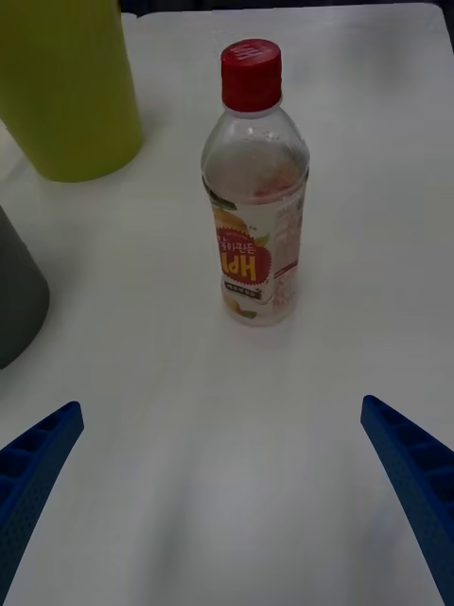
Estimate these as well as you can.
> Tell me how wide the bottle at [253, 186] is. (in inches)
~2.5 in.
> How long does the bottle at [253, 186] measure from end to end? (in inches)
~8.2 in.
